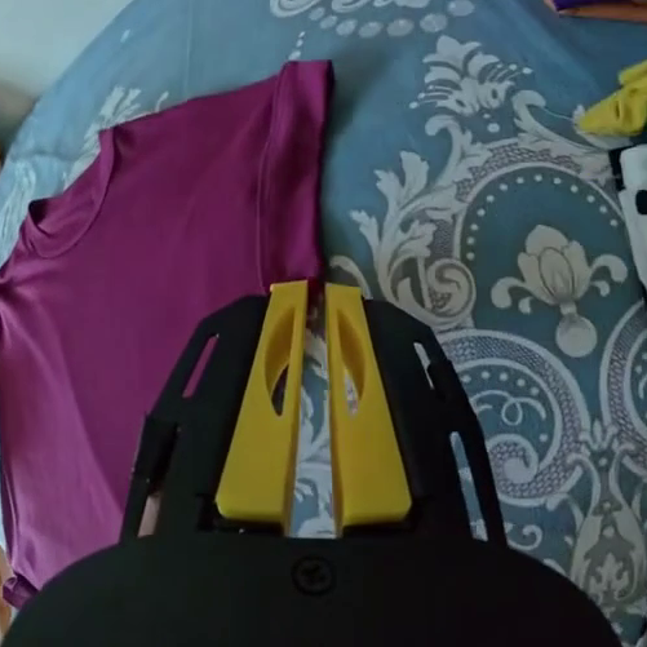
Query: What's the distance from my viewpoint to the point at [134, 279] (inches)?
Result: 16 in
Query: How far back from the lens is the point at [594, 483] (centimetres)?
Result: 18 cm
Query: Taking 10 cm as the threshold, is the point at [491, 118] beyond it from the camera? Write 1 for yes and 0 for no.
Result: 1
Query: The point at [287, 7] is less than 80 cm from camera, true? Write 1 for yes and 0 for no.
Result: 1
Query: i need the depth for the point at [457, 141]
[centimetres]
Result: 24 cm
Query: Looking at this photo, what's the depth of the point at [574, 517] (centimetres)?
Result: 18 cm
